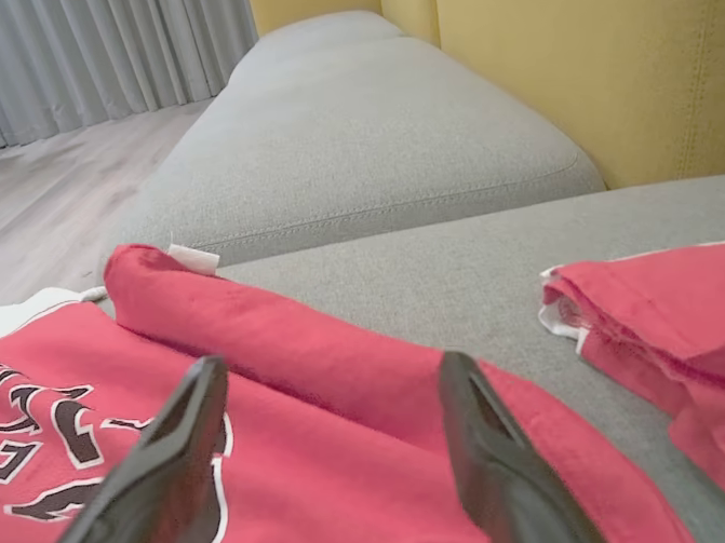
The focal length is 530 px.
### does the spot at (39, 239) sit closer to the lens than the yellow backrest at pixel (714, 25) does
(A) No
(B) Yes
(A) No

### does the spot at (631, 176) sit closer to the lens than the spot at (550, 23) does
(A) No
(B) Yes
(B) Yes

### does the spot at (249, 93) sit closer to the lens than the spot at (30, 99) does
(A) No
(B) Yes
(B) Yes

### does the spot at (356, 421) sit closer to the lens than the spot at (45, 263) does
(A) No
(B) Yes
(B) Yes

